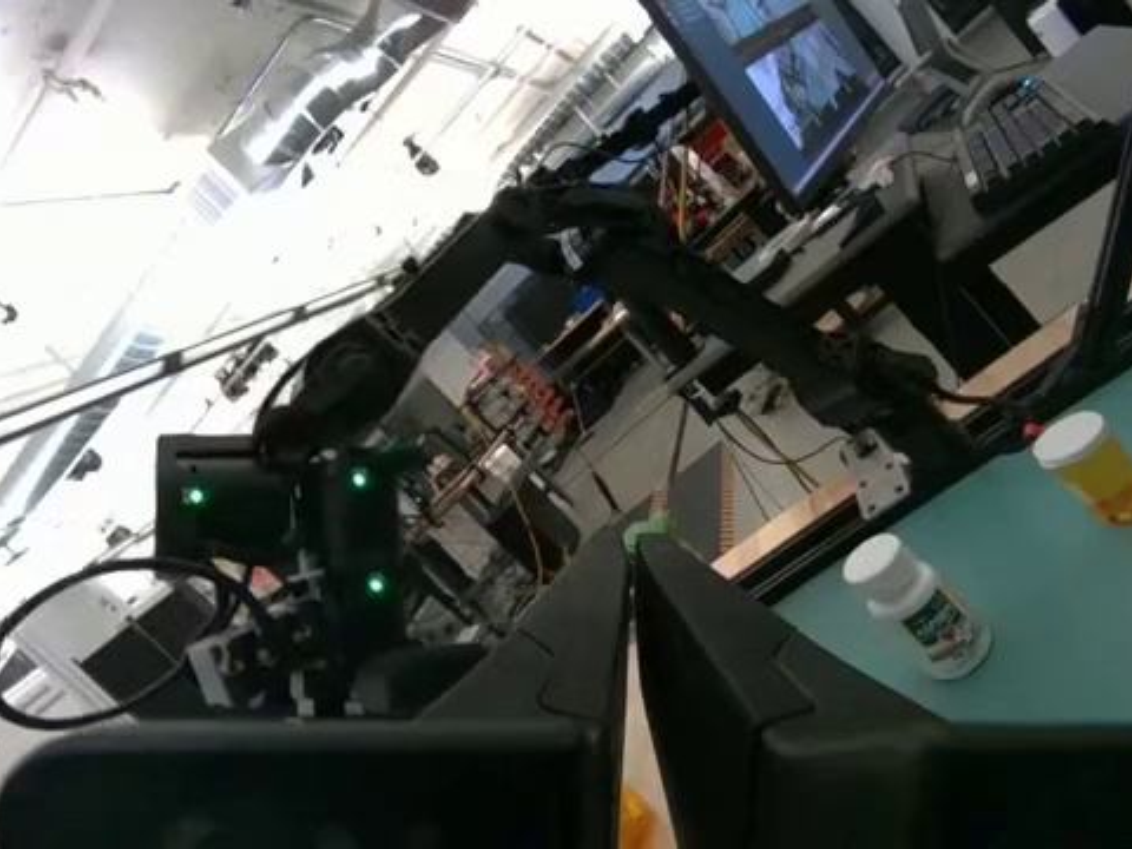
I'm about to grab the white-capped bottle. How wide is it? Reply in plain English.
4.0 cm wide.
